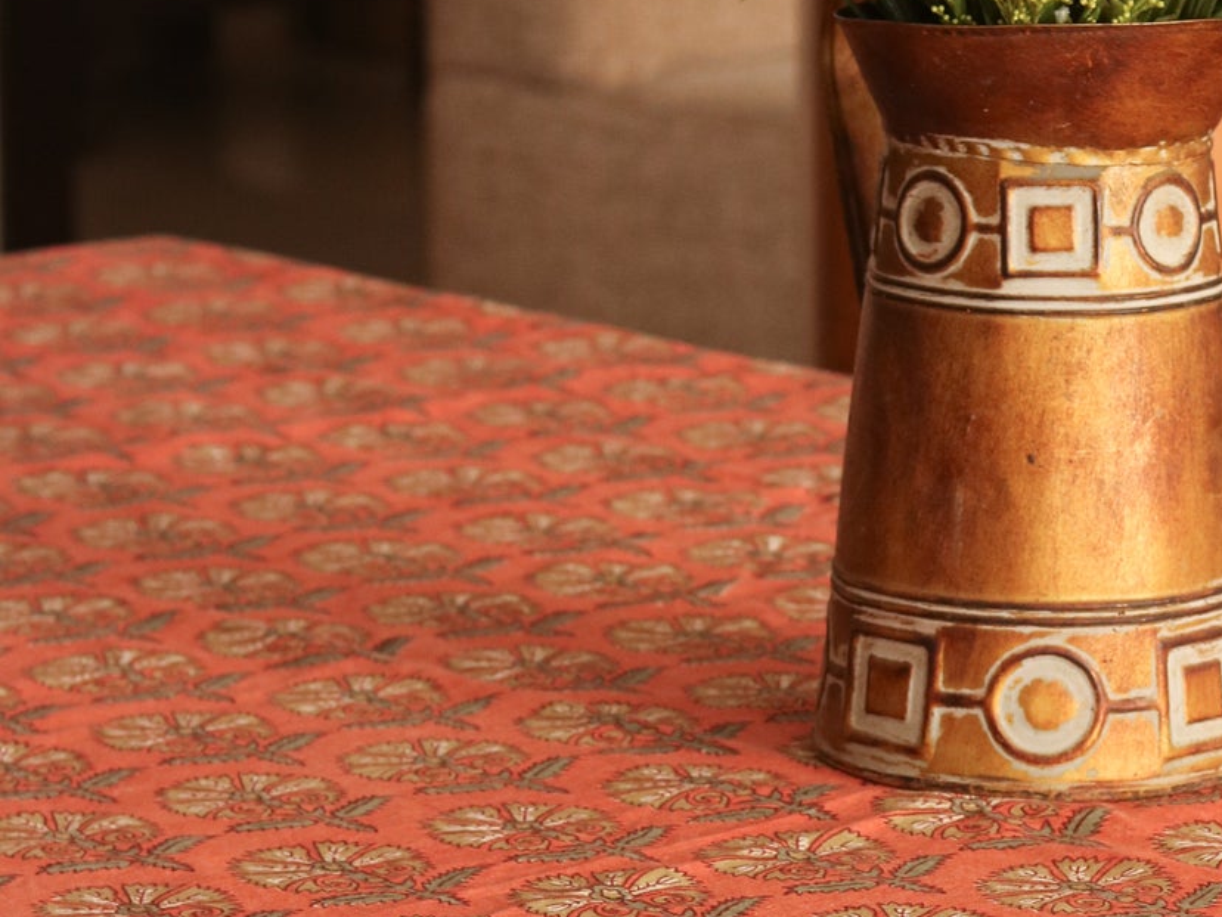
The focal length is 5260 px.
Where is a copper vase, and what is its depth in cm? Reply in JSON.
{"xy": [1045, 420], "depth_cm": 172.3}
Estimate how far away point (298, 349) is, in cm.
234.6
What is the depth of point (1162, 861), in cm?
170.4
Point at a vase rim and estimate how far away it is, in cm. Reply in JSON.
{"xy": [1058, 25], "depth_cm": 167.4}
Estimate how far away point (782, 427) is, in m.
2.23
